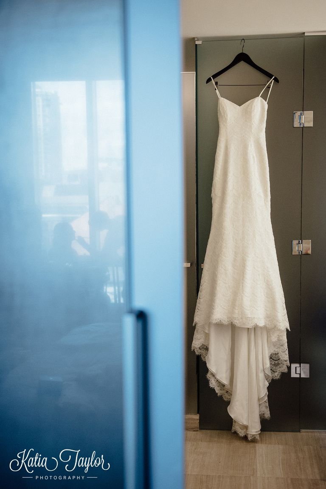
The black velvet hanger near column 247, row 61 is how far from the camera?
That's 311.8 cm.
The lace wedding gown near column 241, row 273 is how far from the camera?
That's 288.6 cm.
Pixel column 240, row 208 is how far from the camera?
That's 292.1 cm.
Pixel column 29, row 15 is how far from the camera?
That's 148.9 cm.
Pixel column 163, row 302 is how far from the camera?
That's 147.2 cm.
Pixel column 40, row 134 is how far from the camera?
That's 149.5 cm.
